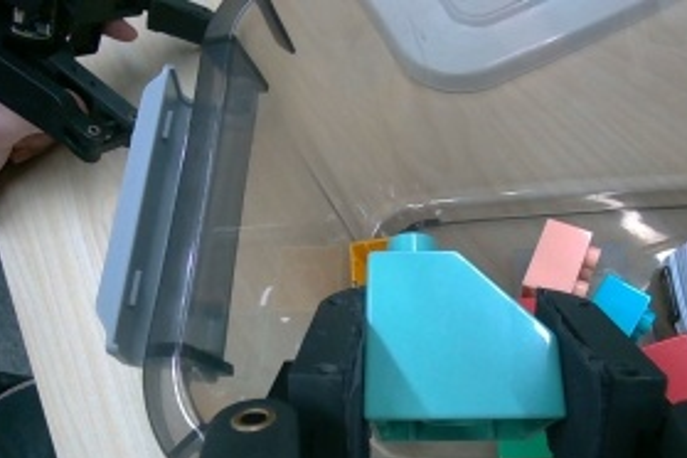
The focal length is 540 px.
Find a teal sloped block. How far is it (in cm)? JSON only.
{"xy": [461, 350], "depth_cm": 9.0}
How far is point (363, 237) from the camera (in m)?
0.268
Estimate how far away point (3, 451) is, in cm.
30.4
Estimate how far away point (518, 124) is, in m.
0.277
